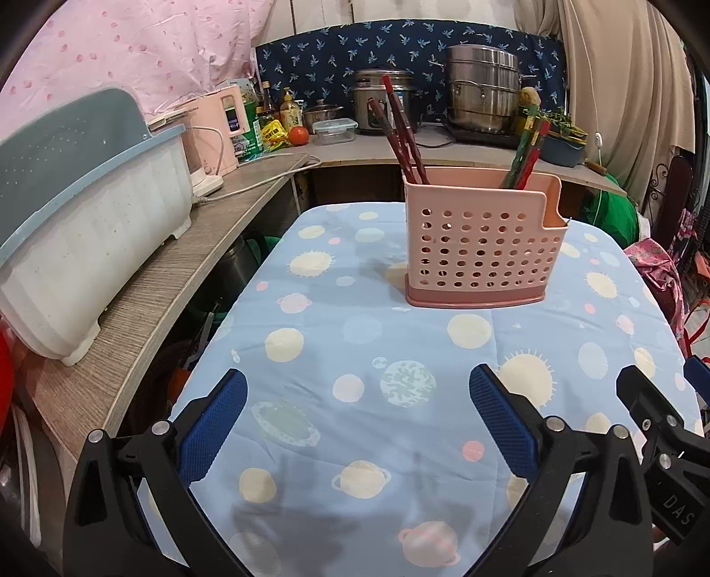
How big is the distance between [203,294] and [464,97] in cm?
98.3

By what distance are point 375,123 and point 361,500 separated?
1.016 meters

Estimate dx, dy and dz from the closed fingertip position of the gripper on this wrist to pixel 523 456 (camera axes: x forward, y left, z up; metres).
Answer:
(-0.072, -0.050, -0.016)

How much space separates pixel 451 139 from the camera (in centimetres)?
82.8

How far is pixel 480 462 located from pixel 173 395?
44.9cm

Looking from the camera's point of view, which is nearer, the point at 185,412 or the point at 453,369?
the point at 185,412

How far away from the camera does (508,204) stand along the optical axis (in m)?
0.213

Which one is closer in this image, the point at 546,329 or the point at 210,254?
the point at 546,329

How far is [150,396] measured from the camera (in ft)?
1.422

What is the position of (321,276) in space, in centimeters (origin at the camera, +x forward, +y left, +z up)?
(37.2, 4.8, 1.5)

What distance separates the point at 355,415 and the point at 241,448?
11.2 cm

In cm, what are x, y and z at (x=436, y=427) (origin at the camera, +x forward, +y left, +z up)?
(20.5, -6.9, -12.0)

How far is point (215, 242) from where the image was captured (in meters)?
0.356

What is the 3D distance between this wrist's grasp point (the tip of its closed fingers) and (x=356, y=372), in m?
0.135

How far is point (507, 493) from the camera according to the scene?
0.482 feet

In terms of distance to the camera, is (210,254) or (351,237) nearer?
(210,254)

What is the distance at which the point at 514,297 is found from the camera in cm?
29.0

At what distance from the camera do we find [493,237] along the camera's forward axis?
0.240 m

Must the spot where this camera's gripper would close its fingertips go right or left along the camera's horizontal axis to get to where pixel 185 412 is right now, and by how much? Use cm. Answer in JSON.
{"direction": "left", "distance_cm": 5.7}

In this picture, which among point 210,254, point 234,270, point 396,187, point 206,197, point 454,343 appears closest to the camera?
point 454,343

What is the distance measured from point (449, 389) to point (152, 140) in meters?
0.466

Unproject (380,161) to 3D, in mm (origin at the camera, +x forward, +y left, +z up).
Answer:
(668, -66, 334)

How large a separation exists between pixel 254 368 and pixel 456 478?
22.4cm

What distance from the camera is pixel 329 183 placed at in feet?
2.769

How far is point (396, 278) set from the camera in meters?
0.355

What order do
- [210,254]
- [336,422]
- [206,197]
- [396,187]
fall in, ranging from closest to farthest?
[336,422], [210,254], [206,197], [396,187]

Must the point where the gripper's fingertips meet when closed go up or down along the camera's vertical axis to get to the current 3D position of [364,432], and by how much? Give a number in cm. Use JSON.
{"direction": "down", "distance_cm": 8.9}
